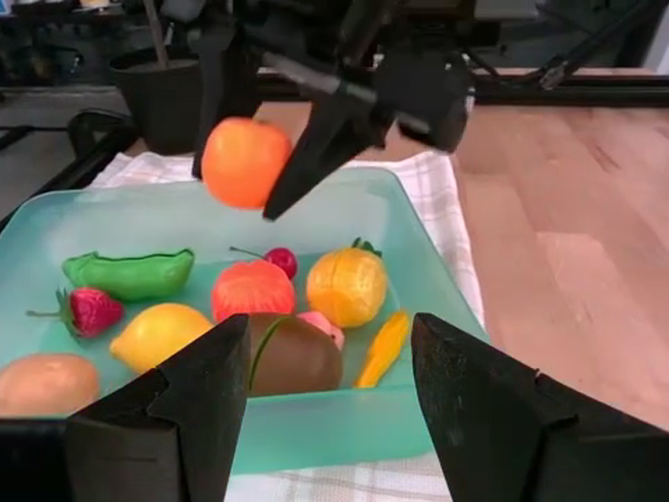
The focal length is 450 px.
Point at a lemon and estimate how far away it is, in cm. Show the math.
Position in the image: (163, 335)
Endpoints: (118, 359), (193, 308)
Span in pixels = sqrt((193 - 118)**2 + (359 - 308)**2) = 91 px
Physical span ~ 4.8 cm
Depth = focal length * physical span / span in pixels = 450 * 4.8 / 91 = 23.7 cm
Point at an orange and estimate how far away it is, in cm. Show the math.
Position in the image: (247, 162)
Endpoints: (221, 201), (261, 121)
Span in pixels = sqrt((261 - 221)**2 + (201 - 121)**2) = 89 px
Physical span ~ 4.9 cm
Depth = focal length * physical span / span in pixels = 450 * 4.9 / 89 = 24.8 cm
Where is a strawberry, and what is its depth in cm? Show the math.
Position in the image: (89, 310)
Endpoints: (68, 328), (86, 287)
Span in pixels = sqrt((86 - 68)**2 + (328 - 287)**2) = 45 px
Physical span ~ 2.7 cm
Depth = focal length * physical span / span in pixels = 450 * 2.7 / 45 = 27.0 cm
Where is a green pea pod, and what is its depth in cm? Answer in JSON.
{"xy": [128, 272], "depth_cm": 30.0}
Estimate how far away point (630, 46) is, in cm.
295.4
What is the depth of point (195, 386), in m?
0.068
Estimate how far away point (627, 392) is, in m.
0.246
